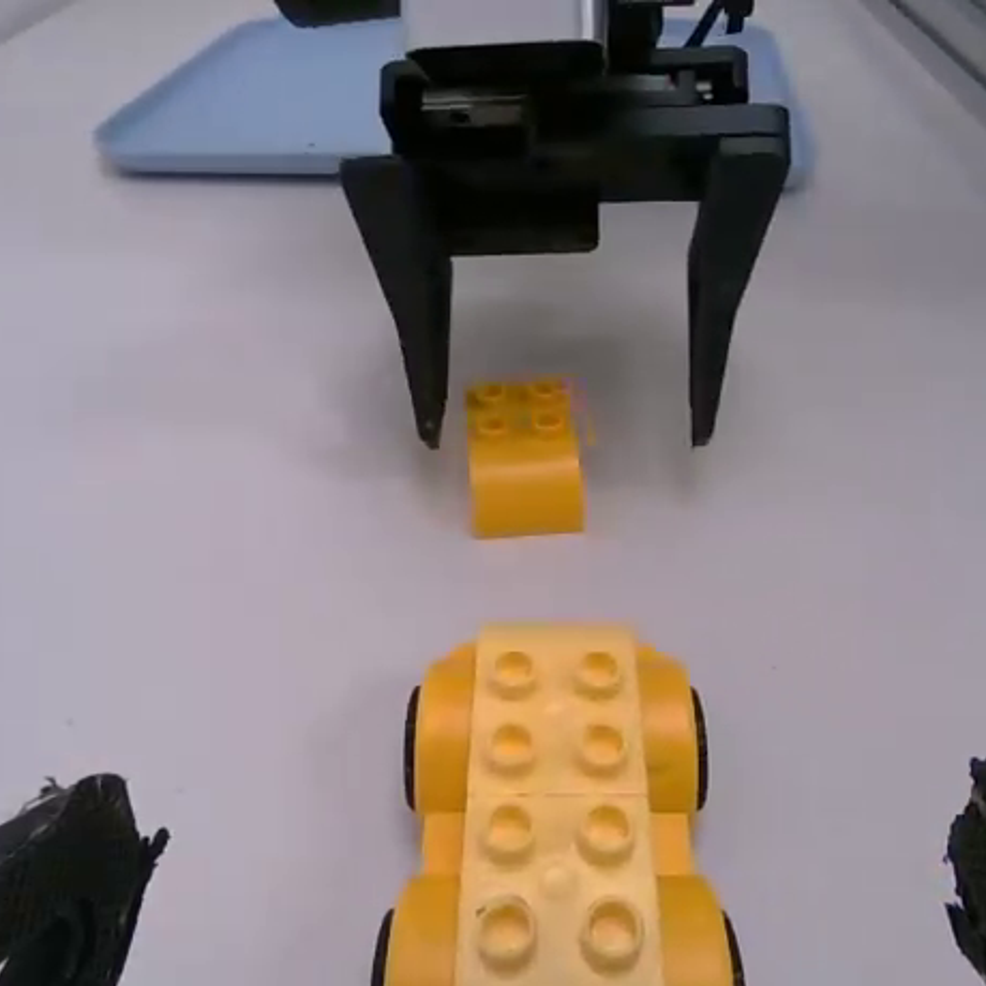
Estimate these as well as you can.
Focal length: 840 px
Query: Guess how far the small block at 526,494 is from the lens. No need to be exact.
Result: About 24 centimeters.
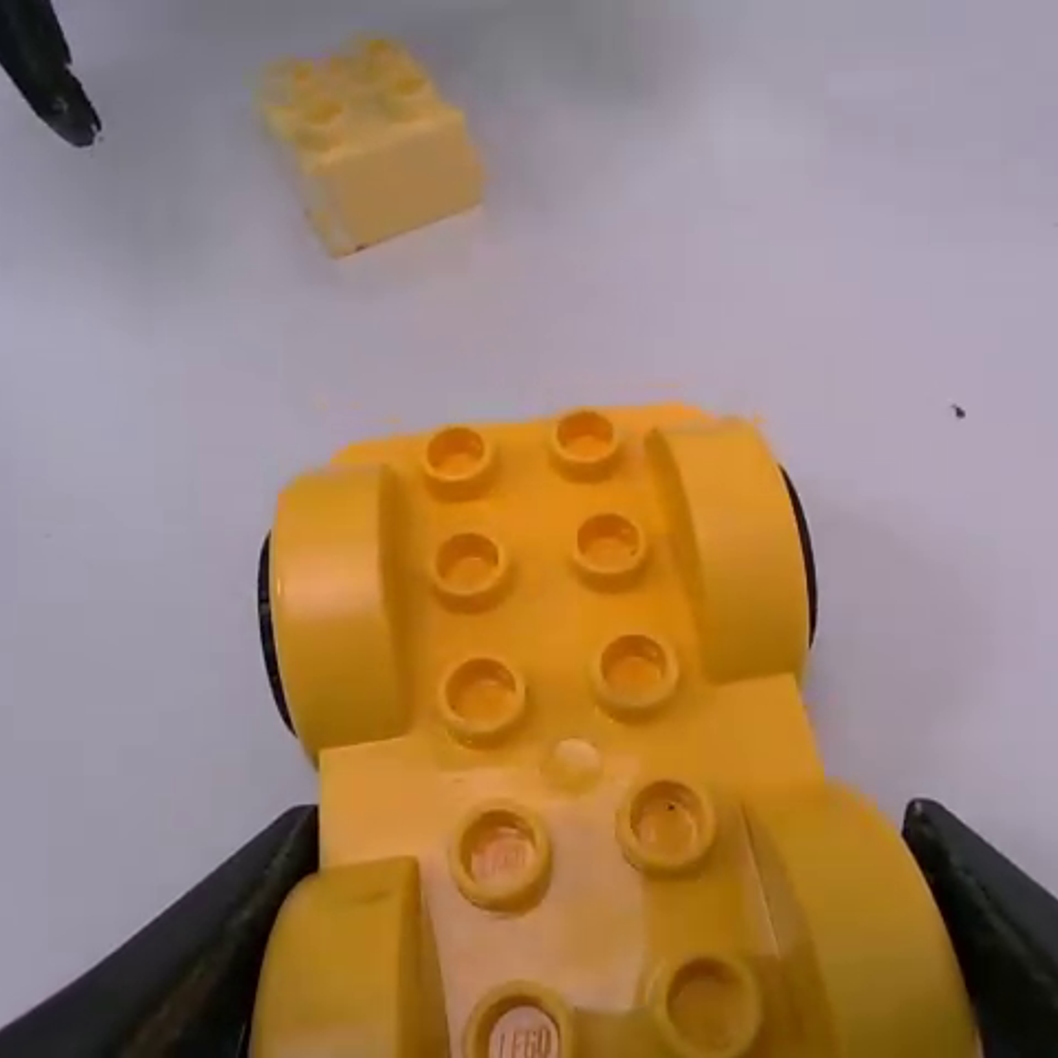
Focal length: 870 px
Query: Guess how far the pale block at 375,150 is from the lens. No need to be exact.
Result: About 16 centimeters.
